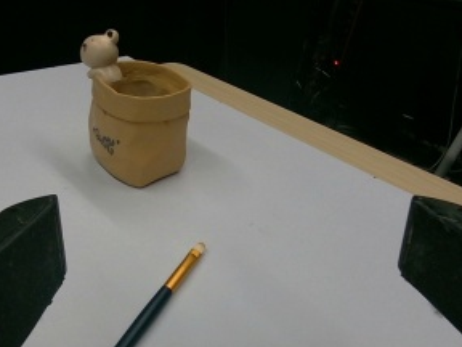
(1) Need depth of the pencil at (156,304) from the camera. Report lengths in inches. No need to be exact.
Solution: 7 inches
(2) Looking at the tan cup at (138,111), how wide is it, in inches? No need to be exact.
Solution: 3 inches
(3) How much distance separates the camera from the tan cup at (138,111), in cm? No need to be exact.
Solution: 24 centimetres
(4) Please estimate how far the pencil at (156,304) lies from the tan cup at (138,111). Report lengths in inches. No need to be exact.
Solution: 5 inches
